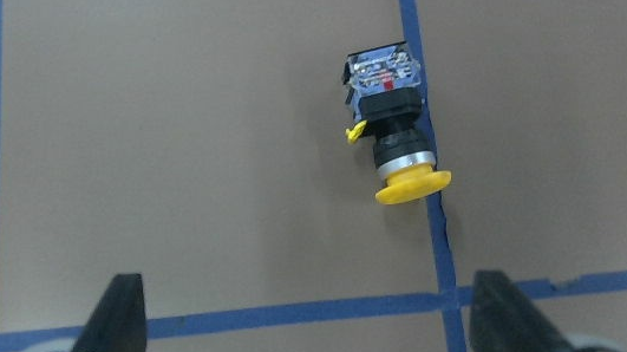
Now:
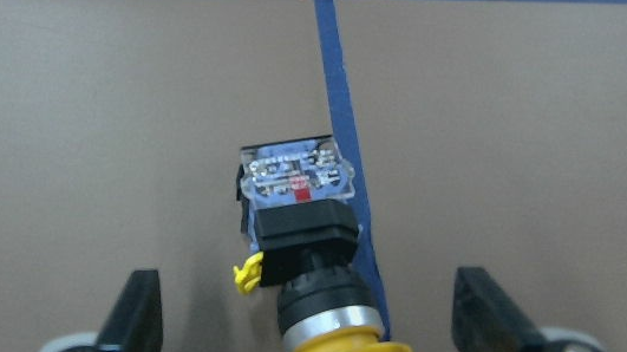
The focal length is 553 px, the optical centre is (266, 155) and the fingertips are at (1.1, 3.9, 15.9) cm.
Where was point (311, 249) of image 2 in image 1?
[394, 118]
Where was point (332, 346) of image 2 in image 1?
[407, 174]
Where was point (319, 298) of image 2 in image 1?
[400, 148]
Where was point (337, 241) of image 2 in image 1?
[409, 114]
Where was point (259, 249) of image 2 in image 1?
[362, 119]
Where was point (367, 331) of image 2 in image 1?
[427, 164]
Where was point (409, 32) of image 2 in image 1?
out of view
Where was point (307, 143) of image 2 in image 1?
[390, 48]
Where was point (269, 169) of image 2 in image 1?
[367, 69]
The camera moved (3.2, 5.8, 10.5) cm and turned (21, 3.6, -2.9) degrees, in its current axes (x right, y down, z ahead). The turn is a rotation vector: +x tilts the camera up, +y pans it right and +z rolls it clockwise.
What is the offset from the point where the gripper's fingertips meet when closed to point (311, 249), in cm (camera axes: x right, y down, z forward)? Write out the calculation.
Same point in image 1: (394, 118)
Lens distortion: small
With the camera's turn undone = (394, 118) rotated by (-21, -3.6, 2.9) degrees = (359, 331)
Disparity in y = 331 - 249 = 82 px
Pixels from centre = 331 - 155 = 176 px
Depth = (focal length · move down - pixels from centre · move ahead) / disparity = (553 · 5.8 - 176 · 10.5) / 82 = (3207.4 - 1848) / 82 = 1359.4 / 82 = 16.6 cm
Right of the camera = (x - centre x) · depth / focal length = (311 - 266) · 16.6 / 553 = 1.4 cm
Down from the camera = (y - centre y) · depth / focal length = (249 - 155) · 16.6 / 553 = 2.8 cm
Offset = (right, down, depth) - fingertips = (1.4, 2.8, 16.6) - (1.1, 3.9, 15.9) = (0.3, -1.1, 0.7) cm
Between the fingers? maybe
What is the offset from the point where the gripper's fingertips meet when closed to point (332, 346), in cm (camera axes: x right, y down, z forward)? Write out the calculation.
Same point in image 1: (407, 174)
Lens distortion: small
With the camera's turn undone = (407, 174) rotated by (-21, -3.6, 2.9) degrees = (374, 395)
Disparity in y = 395 - 346 = 49 px
Pixels from centre = 395 - 155 = 240 px
Depth = (focal length · move down - pixels from centre · move ahead) / disparity = (553 · 5.8 - 240 · 10.5) / 49 = (3207.4 - 2520) / 49 = 687.4 / 49 = 14.0 cm
Right of the camera = (x - centre x) · depth / focal length = (332 - 266) · 14.0 / 553 = 1.7 cm
Down from the camera = (y - centre y) · depth / focal length = (346 - 155) · 14.0 / 553 = 4.8 cm
Offset = (right, down, depth) - fingertips = (1.7, 4.8, 14.0) - (1.1, 3.9, 15.9) = (0.6, 0.9, -1.9) cm
Between the fingers? yes
